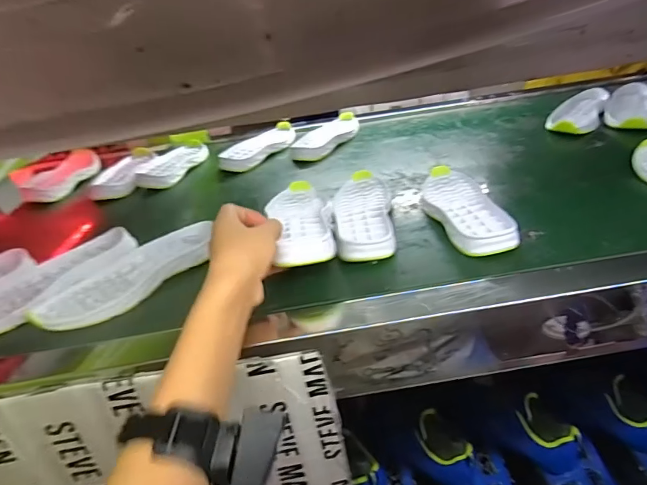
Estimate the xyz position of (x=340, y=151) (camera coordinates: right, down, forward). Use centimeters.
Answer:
(3.7, -17.0, 82.7)

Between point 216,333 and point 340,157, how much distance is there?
0.525 meters

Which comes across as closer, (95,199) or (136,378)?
(136,378)

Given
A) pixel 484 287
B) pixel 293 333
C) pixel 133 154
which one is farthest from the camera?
pixel 133 154

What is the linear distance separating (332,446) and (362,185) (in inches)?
14.21

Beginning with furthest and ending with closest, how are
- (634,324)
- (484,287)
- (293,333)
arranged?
(634,324)
(293,333)
(484,287)

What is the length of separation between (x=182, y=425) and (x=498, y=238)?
0.347 metres

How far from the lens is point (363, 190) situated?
0.638 m

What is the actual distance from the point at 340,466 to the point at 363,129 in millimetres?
686

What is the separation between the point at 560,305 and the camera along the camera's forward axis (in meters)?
0.782

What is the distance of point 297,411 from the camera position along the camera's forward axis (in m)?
0.421

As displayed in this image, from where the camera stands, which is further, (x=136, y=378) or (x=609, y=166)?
(x=609, y=166)

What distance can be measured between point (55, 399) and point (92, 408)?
0.104 feet

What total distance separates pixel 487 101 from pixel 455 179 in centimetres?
47.2

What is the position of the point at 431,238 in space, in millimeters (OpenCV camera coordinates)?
(134, -5, 522)

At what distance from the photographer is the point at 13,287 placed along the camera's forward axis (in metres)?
0.584

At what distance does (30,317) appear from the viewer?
493 mm

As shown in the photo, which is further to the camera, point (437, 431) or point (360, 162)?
point (360, 162)

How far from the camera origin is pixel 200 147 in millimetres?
973

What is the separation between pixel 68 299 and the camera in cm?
53.5

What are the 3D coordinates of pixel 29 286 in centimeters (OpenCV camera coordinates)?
(-34.8, 5.4, 58.4)

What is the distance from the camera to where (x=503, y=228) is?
1.546 ft

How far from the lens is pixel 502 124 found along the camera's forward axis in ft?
2.692
